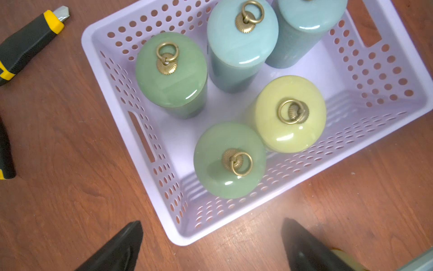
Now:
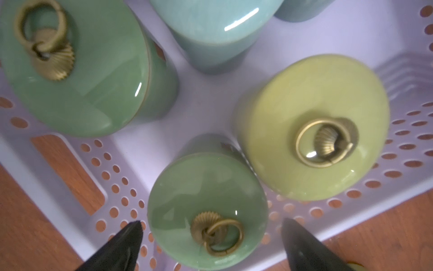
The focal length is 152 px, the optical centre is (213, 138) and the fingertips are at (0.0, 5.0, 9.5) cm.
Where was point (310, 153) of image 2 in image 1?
[286, 117]
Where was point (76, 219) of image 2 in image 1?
[145, 160]
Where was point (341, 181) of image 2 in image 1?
[304, 137]
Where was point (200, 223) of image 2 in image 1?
[227, 155]
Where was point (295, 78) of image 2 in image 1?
[277, 83]
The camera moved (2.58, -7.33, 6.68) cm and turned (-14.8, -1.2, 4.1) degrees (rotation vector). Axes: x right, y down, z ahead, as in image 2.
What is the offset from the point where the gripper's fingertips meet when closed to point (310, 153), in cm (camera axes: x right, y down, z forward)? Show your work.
In image 1: (286, 117)
Lens distortion: small
Corrected for the turn = (286, 117) rotated by (14.8, 1.2, -4.1) degrees = (293, 68)
Parallax in y = 68 − 153 = -85 px
Pixels from centre = 68 − 138 = -70 px
Depth = (focal length × move down − pixels from centre × move ahead) ÷ parallax = (152 × (-7.33) − (-70) × 6.68) ÷ (-85) = (-1114.16 − (-467.6)) ÷ (-85) = -646.56 ÷ (-85) = 7.6 cm
Right of the camera = (x − centre x) × depth ÷ focal length = (310 − 213) × 7.6 ÷ 152 = 4.8 cm
Down from the camera = (y − centre y) × depth ÷ focal length = (153 − 138) × 7.6 ÷ 152 = 0.8 cm
From the fingertips = (right, down, depth) − fingertips = (4.8, 0.8, 7.6) − (0.0, 5.0, 9.5) = (4.8, -4.2, -1.9) cm
Between the fingers? no
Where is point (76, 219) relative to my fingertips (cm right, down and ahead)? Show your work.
In image 1: (145, 160)
Lens distortion: small
Corrected for the turn = (145, 160) rotated by (14.8, 1.2, -4.1) degrees = (150, 125)
Parallax in y = 125 − 219 = -94 px
Pixels from centre = 125 − 138 = -13 px
Depth = (focal length × move down − pixels from centre × move ahead) ÷ parallax = (152 × (-7.33) − (-13) × 6.68) ÷ (-94) = (-1114.16 − (-86.84)) ÷ (-94) = -1027.32 ÷ (-94) = 10.9 cm
Right of the camera ≈ -9.8 cm
Down from the camera ≈ 5.4 cm
From the fingertips = (right, down, depth) − fingertips = (-9.8, 5.4, 10.9) − (0.0, 5.0, 9.5) = (-9.8, 0.4, 1.4) cm
Between the fingers? no
